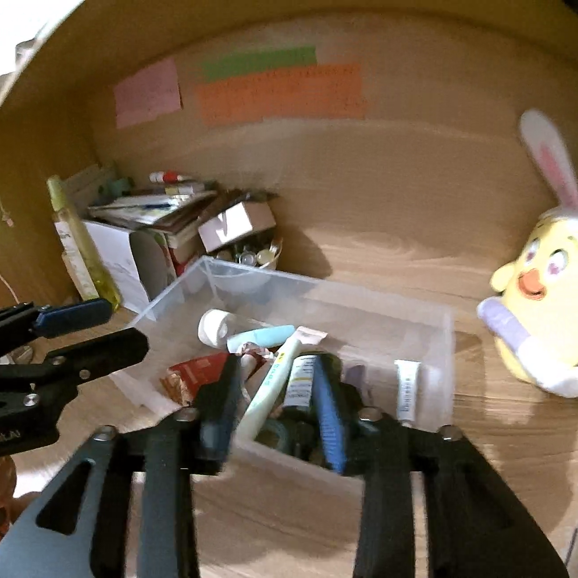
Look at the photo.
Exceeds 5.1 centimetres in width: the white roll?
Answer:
No
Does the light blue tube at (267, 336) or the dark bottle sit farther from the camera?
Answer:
The light blue tube
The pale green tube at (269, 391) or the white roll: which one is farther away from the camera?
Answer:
The white roll
